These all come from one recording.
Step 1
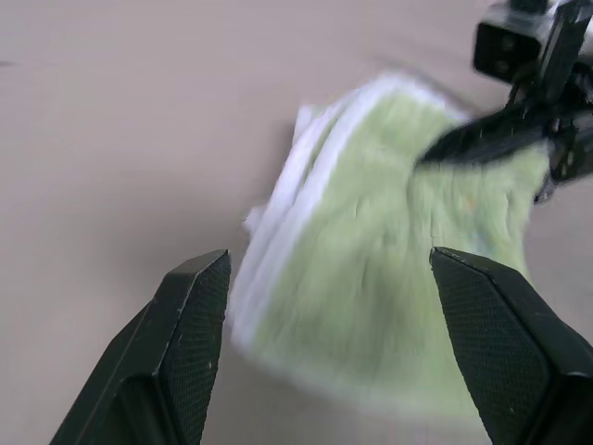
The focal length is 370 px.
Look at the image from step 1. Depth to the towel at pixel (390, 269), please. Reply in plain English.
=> Looks like 13.7 cm.
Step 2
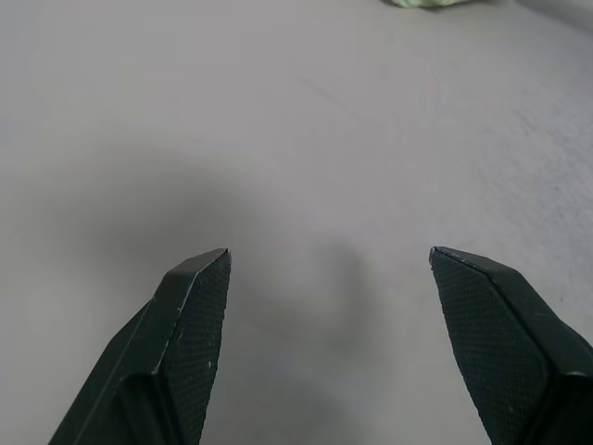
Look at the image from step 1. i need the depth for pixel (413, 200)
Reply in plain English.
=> That's 16.7 cm.
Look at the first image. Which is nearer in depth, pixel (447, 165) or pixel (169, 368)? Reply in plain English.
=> That would be pixel (169, 368).
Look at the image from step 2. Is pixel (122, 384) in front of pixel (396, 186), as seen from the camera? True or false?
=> true
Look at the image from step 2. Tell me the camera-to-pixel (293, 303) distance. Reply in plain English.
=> Approximately 12.1 cm.
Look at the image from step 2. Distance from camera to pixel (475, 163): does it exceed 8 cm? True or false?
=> true
